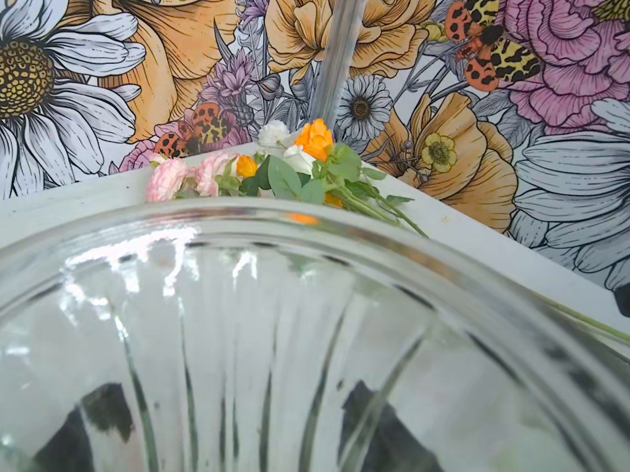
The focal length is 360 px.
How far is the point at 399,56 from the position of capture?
0.661 m

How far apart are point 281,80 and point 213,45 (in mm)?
172

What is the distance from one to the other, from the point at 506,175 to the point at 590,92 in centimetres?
13.5

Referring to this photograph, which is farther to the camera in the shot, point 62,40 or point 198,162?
point 198,162

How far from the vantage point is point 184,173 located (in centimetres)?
40.1

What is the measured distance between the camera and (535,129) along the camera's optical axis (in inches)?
22.95

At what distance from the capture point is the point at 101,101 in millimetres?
416

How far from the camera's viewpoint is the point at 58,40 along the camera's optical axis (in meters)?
0.345

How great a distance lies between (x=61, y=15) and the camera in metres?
0.336

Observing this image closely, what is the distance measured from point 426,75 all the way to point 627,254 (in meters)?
0.351

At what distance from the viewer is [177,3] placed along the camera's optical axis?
1.415ft

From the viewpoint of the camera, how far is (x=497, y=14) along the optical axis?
56.1 centimetres

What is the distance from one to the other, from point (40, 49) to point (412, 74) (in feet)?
1.884

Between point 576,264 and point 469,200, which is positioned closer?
point 576,264

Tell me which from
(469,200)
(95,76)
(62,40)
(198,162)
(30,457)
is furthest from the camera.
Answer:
(469,200)

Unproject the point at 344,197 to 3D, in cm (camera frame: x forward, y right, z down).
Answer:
(48.6, 3.3, -4.9)

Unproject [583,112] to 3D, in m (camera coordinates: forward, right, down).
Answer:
(0.547, 0.336, -0.153)

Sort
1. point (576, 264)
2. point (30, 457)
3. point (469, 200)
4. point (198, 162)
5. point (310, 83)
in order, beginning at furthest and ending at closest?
point (310, 83)
point (469, 200)
point (576, 264)
point (198, 162)
point (30, 457)

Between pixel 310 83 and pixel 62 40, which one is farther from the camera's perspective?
pixel 310 83

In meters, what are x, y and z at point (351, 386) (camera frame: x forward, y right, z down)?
(0.136, 0.011, 0.049)

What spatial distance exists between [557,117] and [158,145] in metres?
0.566

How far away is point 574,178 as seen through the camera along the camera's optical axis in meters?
0.578

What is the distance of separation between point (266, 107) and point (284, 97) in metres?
0.047
